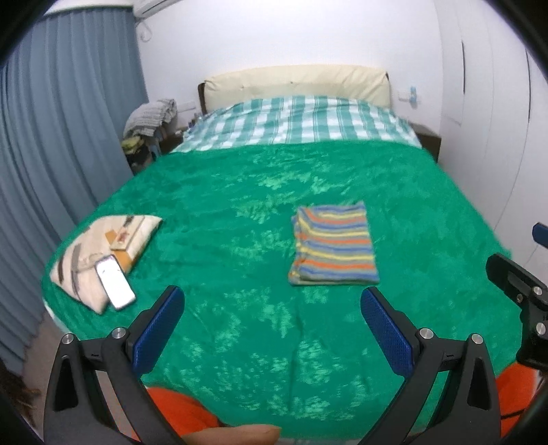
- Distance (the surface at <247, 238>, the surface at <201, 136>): 55 in.
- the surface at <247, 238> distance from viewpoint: 22 in.
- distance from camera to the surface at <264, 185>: 30 in.
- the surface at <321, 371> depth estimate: 11 in.
